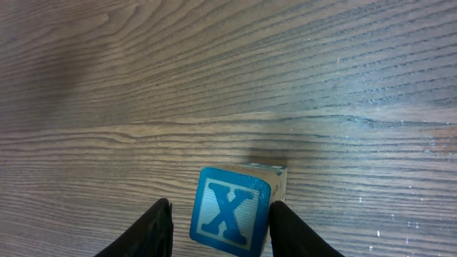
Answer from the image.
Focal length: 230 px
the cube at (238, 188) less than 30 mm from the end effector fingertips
yes

